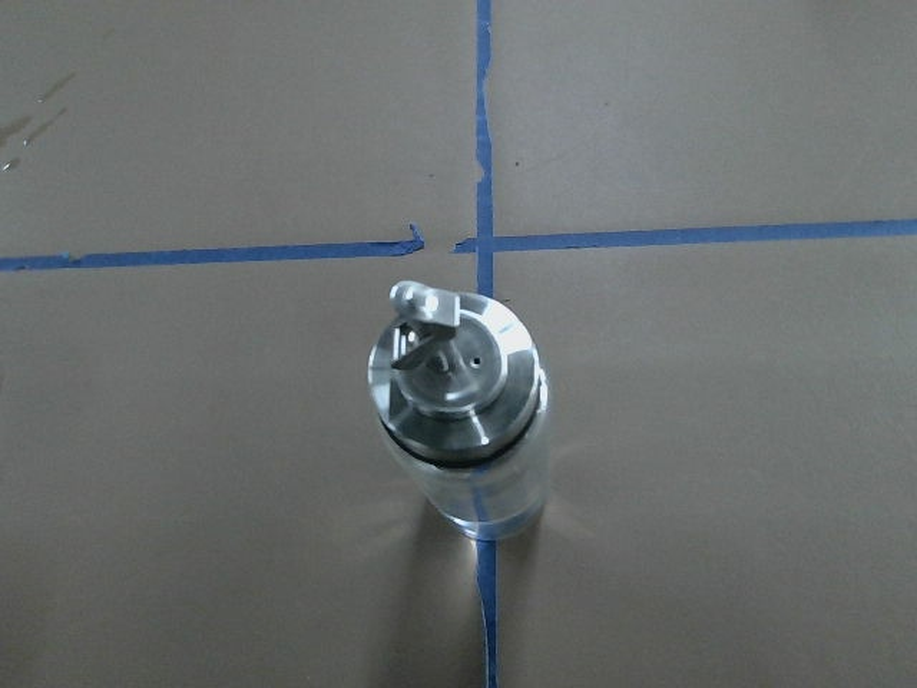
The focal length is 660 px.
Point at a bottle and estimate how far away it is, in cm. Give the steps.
Position in the image: (456, 376)
Edge pixels: (376, 410), (548, 410)
Size in the image = 548 - 376 = 172 px
Real size ≈ 5.4 cm
Depth = focal length * real size / size in the image = 660 * 5.4 / 172 = 20.7 cm
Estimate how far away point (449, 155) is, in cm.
42.7
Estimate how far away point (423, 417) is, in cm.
19.3
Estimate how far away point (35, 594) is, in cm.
34.6
